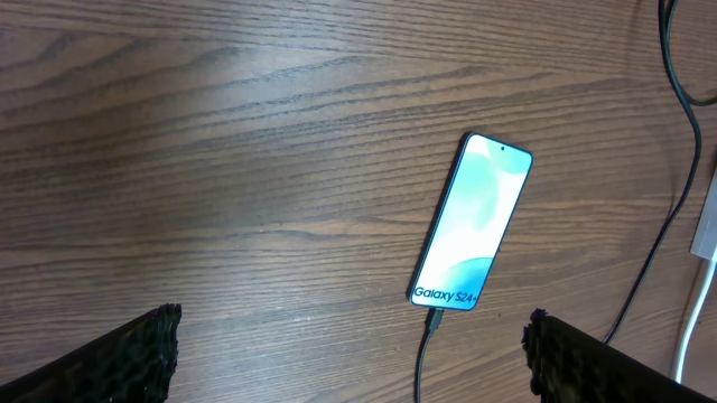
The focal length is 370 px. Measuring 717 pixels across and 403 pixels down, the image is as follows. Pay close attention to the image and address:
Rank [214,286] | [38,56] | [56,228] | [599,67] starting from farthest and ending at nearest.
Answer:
1. [599,67]
2. [214,286]
3. [56,228]
4. [38,56]

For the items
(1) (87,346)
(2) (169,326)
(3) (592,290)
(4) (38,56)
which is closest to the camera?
(1) (87,346)

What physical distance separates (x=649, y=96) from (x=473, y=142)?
21.8cm

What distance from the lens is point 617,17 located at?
32.1 cm

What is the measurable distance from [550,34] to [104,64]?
1.071 feet

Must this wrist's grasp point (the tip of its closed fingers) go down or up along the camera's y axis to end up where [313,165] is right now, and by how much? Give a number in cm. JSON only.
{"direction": "up", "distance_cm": 6.1}

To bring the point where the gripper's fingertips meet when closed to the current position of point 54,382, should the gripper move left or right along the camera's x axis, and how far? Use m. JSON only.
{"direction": "left", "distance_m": 0.048}

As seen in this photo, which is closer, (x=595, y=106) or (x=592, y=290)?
(x=595, y=106)

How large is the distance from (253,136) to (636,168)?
39.4cm

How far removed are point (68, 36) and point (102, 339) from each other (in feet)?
0.66

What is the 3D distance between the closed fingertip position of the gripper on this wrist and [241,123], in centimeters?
18.5

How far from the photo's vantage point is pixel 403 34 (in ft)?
0.85

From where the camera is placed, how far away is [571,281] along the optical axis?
0.40 meters

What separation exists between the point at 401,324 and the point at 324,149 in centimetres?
17.8

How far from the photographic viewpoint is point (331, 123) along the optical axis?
260 millimetres

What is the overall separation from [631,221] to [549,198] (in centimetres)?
13.5

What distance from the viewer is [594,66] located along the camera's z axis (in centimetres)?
32.8

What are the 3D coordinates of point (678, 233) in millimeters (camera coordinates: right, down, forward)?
(394, 38, 444)

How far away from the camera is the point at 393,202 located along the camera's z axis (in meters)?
0.29

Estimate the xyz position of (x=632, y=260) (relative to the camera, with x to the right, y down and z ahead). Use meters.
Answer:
(0.324, 0.069, 0.428)

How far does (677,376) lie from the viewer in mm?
525

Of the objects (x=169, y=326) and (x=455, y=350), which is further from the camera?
(x=455, y=350)

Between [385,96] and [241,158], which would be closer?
[241,158]

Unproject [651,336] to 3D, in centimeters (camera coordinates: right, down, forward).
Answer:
(39.7, 18.2, 48.9)

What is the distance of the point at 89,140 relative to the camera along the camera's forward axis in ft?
0.70

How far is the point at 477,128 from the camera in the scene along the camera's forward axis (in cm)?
30.3

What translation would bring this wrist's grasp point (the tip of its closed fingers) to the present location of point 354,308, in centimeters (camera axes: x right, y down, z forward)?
(-0.3, 5.7, 21.6)
